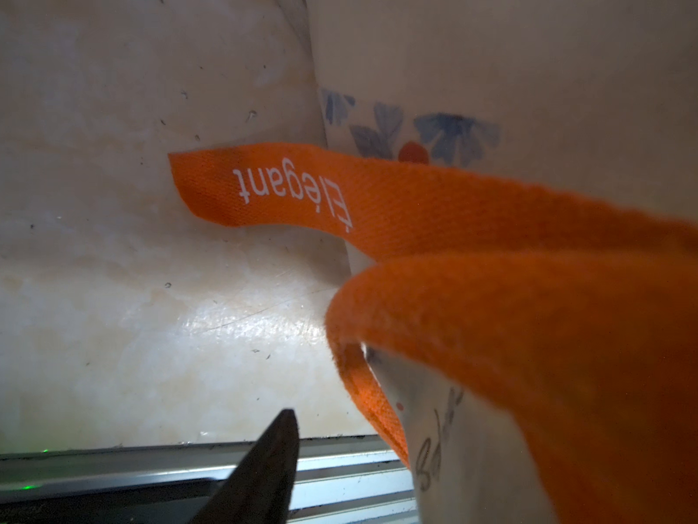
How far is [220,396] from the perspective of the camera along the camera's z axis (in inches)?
7.47

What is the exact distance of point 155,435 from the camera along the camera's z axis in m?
0.18

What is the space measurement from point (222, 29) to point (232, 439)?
22.1 centimetres

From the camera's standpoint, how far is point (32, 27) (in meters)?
0.13

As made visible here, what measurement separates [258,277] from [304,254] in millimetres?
30

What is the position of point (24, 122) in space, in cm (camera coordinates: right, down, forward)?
(-13.9, -5.7, 13.8)

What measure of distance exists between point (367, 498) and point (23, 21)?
33.2cm

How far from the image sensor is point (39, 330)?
0.15 m

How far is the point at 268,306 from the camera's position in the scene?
0.19m

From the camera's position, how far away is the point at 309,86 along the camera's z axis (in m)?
0.17

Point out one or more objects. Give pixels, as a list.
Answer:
- orange handle (446,217)

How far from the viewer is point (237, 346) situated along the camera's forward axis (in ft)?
0.61

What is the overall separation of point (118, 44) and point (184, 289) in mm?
111

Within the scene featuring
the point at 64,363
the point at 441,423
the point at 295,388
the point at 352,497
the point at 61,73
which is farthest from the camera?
the point at 352,497

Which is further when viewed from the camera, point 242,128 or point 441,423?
point 242,128

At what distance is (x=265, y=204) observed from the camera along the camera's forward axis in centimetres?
14.9

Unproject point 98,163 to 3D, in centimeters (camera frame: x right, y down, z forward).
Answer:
(-11.7, -4.4, 14.8)
